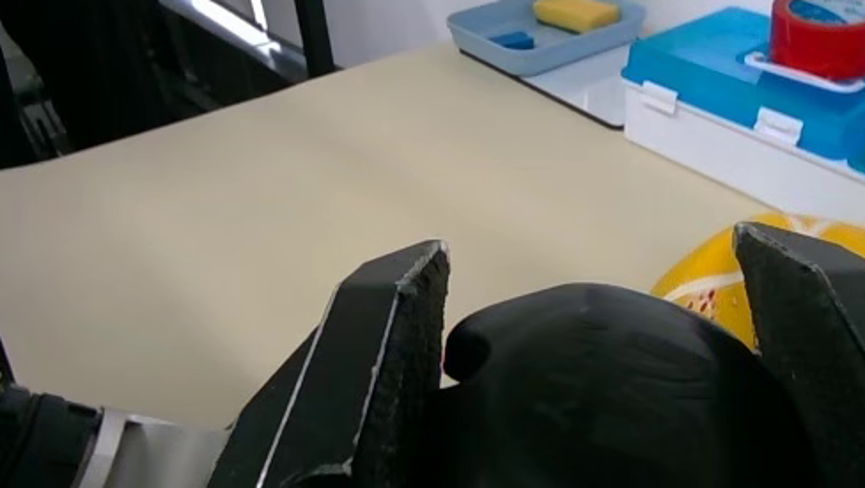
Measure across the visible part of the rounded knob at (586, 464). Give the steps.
True size ≈ 4.1 cm
Endpoints: (429, 464), (814, 464)
Apparent size = 814 - 429 = 385 px
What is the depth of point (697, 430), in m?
0.070
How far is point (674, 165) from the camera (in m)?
0.656
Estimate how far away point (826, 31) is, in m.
0.573
